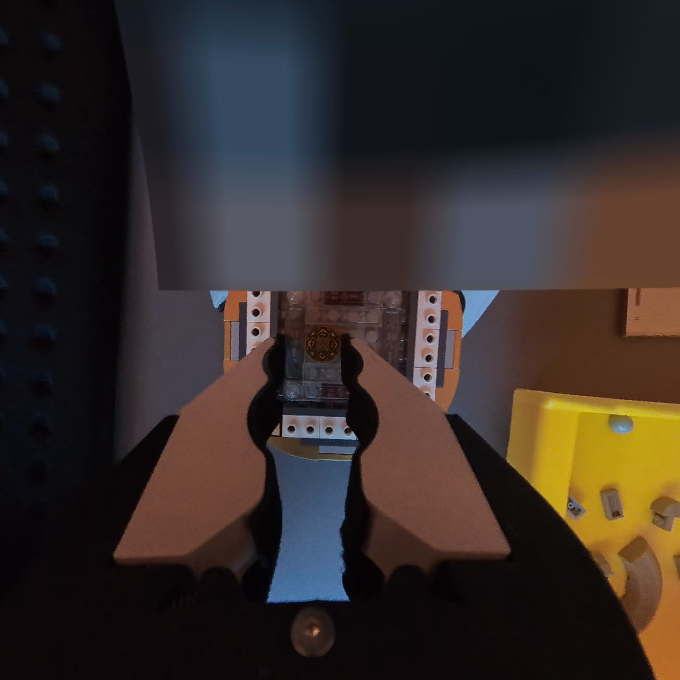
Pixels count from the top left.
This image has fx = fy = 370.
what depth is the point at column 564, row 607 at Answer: about 5.5 cm
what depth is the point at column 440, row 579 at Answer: about 6.1 cm
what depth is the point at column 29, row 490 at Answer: about 17.5 cm
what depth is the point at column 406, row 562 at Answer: about 6.4 cm
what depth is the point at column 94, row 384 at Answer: about 18.4 cm
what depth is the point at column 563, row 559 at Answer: about 6.2 cm
